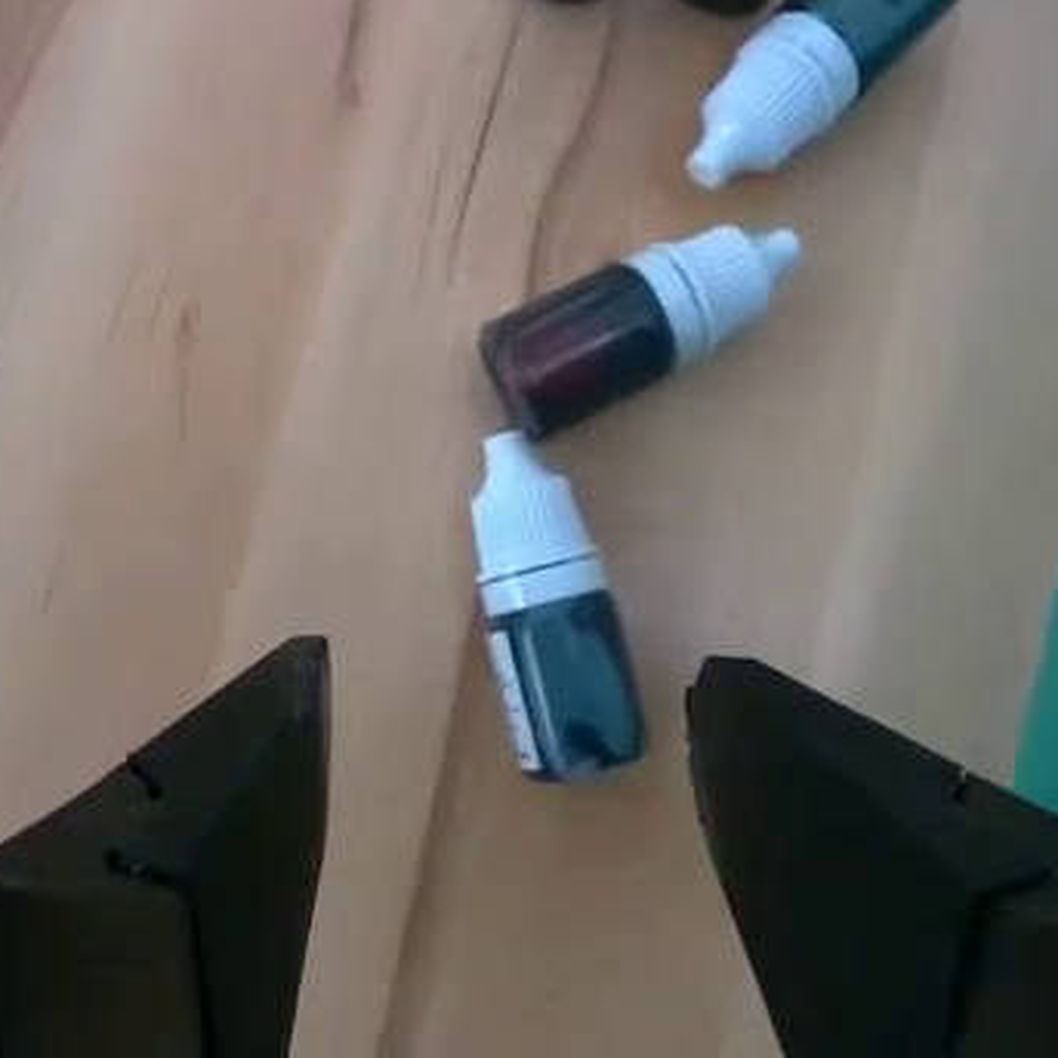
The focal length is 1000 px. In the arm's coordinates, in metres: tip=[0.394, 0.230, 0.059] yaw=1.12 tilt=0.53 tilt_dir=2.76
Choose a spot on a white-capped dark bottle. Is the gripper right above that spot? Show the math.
White-capped dark bottle: pixel (553, 643)
Spot straight below the gripper: (515, 688)
Error right in the picture ~ 0.005 m
Error up in the picture ~ 0.006 m
Picture right, in the arm's axes = (cos(yaw), sin(yaw)) = (cos(1.12), sin(1.12)) = (0.436, 0.900)
Picture up, in the arm's axes = (-sin(yaw), cos(yaw)) = (-0.900, 0.436)
Move = error right * picture right + error up * picture up = 0.005 * (0.436, 0.900) + 0.006 * (-0.900, 0.436) = (-0.003, 0.007) m
New position = tip + move = (0.394, 0.230) + (-0.003, 0.007) = (0.391, 0.237) m
Length of the move = sqrt((-0.003)**2 + 0.007**2) = 0.008 m
Lined up (within 0.02 m)? 0.008 < 0.02, so yes
